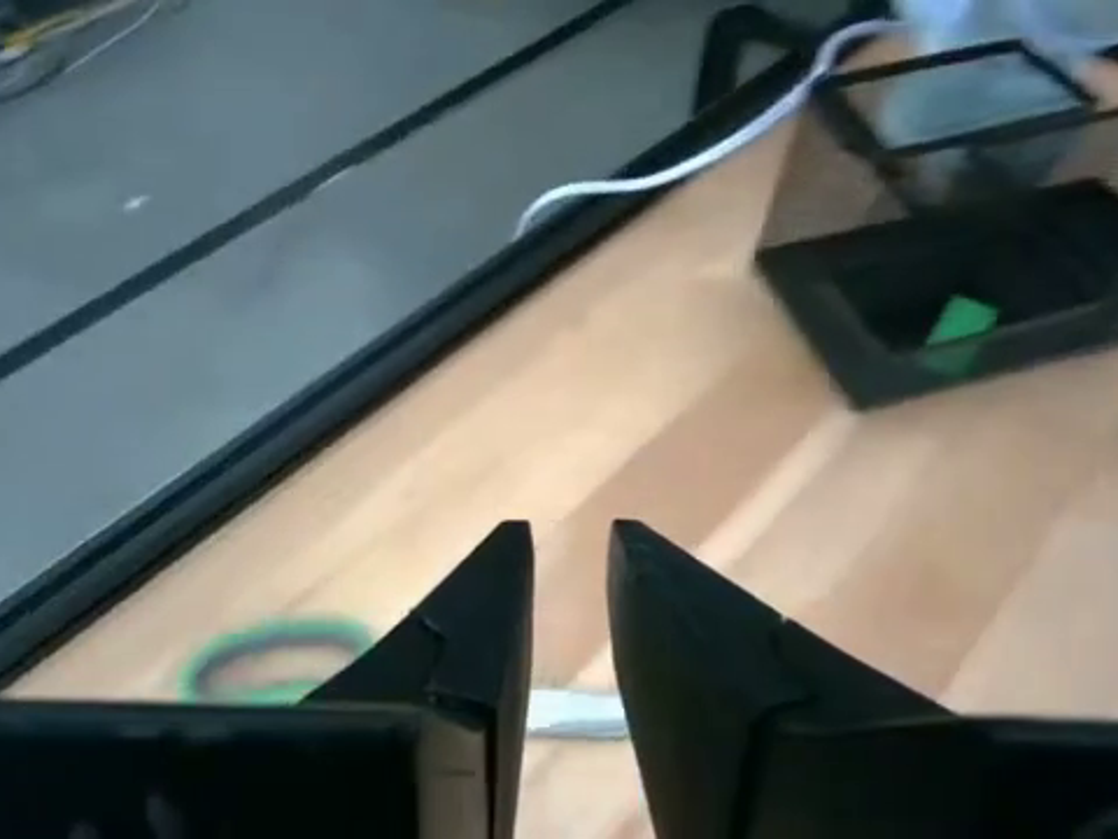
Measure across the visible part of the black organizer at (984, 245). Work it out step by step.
True size ≈ 14.2 cm
Opposite edges: (949, 54), (1029, 365)
Apparent size = √((1029 − 949)² + (365 − 54)²) = 321 px
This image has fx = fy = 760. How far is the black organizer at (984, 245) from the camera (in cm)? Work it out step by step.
Depth = focal length × true size / apparent size = 760 × 14.2 / 321 = 33.6 cm
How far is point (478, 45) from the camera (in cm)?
222.7
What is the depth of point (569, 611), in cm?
28.5
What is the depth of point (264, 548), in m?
0.305
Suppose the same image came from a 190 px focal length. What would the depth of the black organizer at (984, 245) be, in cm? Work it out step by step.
Depth = focal length × true size / apparent size = 190 × 14.2 / 321 = 8.4 cm
